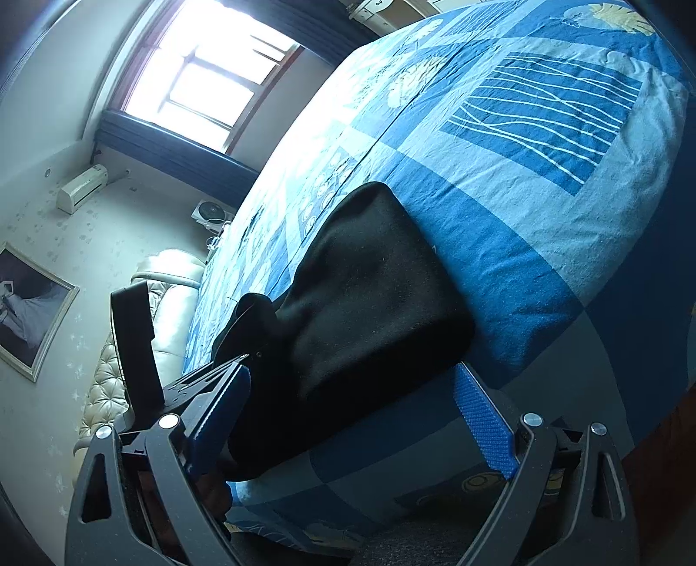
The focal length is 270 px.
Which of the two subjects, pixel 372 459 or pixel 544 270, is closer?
pixel 544 270

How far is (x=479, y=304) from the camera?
138 mm

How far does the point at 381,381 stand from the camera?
5.93 inches

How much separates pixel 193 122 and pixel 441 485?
12.008ft

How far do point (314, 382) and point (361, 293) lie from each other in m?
0.07

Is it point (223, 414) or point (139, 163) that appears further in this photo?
point (139, 163)

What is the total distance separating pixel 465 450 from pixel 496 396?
0.209ft

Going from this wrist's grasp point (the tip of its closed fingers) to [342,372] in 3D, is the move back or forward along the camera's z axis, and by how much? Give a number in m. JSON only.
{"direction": "forward", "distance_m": 0.025}

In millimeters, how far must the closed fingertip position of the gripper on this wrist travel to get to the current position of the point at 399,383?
39

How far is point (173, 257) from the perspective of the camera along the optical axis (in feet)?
5.84

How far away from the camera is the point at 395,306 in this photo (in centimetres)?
14.4

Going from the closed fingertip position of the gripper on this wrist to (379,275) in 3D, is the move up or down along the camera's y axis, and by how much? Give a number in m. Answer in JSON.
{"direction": "up", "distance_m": 0.047}

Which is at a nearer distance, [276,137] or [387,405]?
[387,405]

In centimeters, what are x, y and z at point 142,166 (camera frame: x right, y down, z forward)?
(-253.7, -151.6, 219.3)

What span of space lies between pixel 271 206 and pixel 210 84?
9.680 feet

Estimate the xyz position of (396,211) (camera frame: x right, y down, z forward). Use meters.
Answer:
(0.032, -0.058, 0.185)

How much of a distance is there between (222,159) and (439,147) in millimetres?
3117

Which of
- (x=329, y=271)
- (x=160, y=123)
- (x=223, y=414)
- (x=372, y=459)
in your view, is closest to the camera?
(x=223, y=414)

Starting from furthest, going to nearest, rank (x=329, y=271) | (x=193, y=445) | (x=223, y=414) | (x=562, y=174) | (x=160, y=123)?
(x=160, y=123) > (x=329, y=271) > (x=562, y=174) > (x=223, y=414) > (x=193, y=445)

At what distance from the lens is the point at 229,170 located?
2.63m

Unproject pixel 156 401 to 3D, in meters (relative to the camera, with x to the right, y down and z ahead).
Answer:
(-0.115, 0.065, 0.116)

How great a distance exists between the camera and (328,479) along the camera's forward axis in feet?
0.58

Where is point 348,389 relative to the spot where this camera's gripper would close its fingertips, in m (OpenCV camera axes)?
(-0.004, 0.024, 0.030)

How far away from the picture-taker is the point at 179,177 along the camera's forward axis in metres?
2.46

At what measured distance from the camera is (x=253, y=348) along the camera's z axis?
197 millimetres

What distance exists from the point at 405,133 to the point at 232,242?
1100 mm

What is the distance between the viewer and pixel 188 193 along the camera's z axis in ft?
8.64
